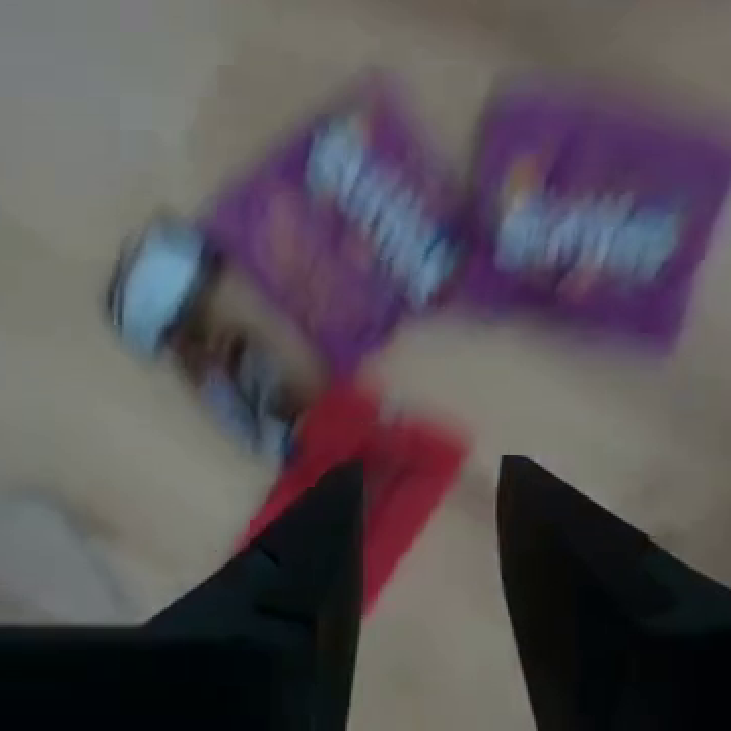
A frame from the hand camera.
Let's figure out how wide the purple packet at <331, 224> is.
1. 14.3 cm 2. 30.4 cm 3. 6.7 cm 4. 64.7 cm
3
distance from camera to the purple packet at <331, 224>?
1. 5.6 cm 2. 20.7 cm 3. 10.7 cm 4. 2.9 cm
2
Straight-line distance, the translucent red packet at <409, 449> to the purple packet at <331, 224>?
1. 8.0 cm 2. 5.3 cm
1
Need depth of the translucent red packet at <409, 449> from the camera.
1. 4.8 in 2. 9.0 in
2
